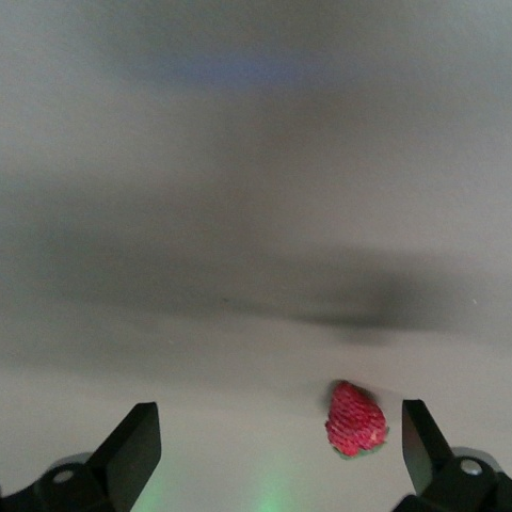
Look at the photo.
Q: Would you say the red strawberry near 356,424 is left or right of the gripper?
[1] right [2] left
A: 1
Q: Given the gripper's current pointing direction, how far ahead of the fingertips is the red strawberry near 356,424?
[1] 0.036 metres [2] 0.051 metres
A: 1
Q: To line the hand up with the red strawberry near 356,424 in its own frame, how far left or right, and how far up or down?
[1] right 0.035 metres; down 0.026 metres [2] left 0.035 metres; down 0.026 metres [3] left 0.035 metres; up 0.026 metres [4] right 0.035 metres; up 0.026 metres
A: 1
